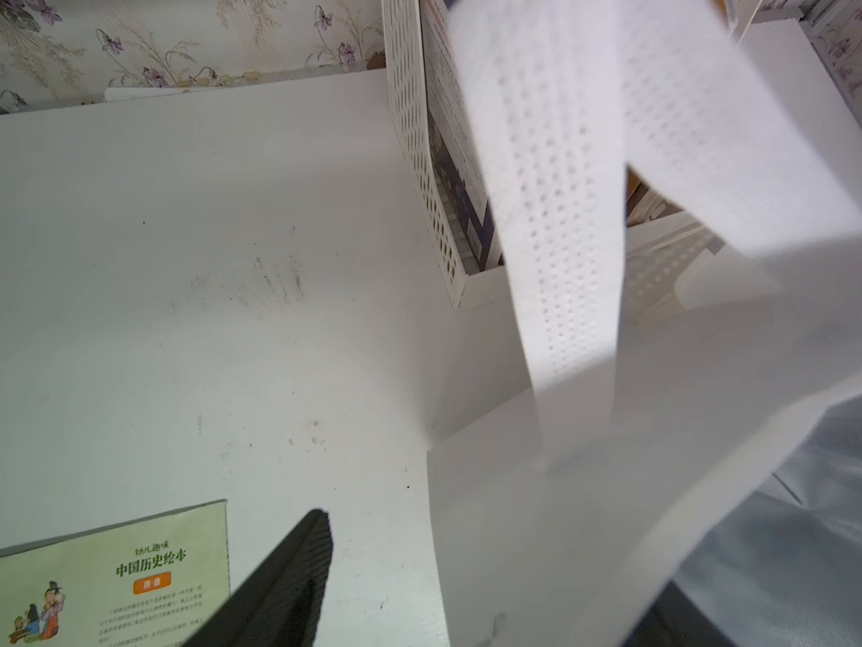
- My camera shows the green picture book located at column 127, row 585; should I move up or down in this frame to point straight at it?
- Should be down.
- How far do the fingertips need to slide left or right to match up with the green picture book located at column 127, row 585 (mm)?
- 280 millimetres left, more or less.
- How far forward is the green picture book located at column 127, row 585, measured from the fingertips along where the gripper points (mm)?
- Approximately 117 millimetres.
